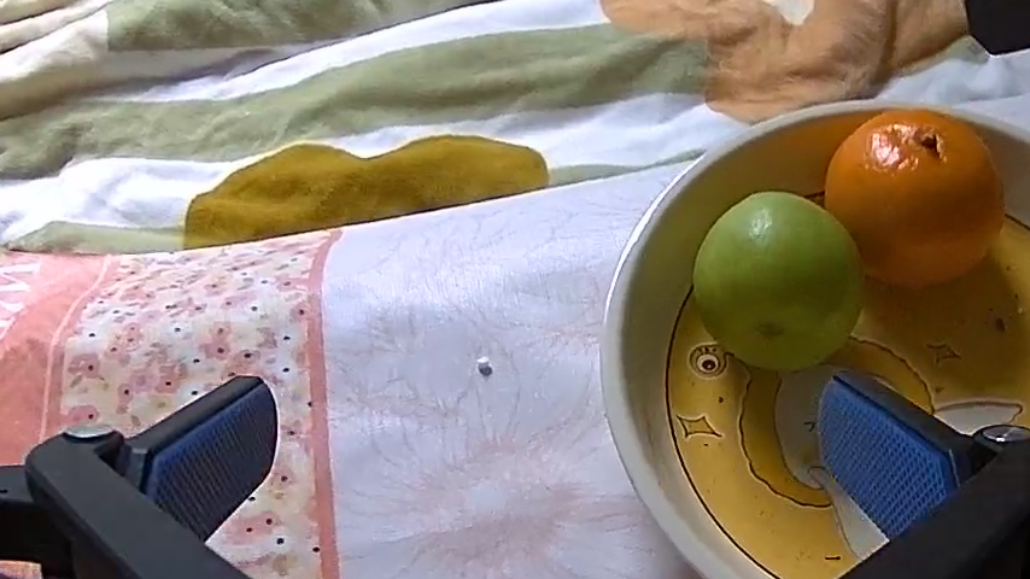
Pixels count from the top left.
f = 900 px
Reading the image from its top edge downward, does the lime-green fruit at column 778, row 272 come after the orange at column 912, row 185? yes
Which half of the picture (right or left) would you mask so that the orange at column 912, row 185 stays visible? left
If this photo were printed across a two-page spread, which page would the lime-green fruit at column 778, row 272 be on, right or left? right
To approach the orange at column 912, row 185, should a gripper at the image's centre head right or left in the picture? right
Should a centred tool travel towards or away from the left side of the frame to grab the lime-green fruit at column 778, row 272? away from
